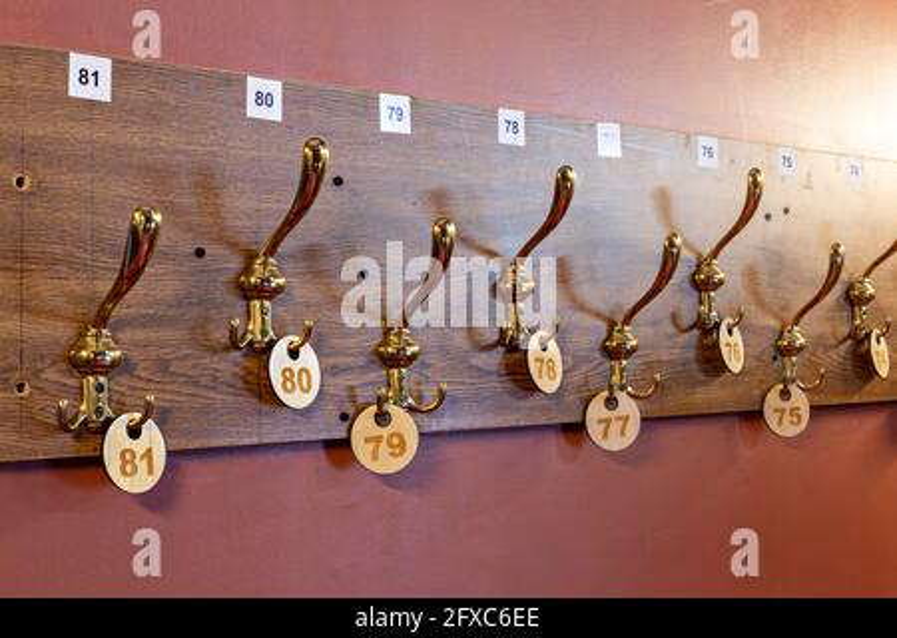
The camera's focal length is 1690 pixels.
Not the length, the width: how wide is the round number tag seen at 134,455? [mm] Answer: The round number tag seen at 134,455: about 50 mm.
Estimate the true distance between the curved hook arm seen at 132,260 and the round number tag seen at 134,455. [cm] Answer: Close to 13.0 cm.
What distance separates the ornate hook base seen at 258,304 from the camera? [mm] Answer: It's roughly 1120 mm from the lens.
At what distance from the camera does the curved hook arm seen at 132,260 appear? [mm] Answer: Roughly 1022 mm from the viewpoint.
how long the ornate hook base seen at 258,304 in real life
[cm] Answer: I'd guess 6.1 cm.
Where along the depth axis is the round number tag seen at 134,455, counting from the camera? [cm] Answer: Somewhere near 106.6 cm.
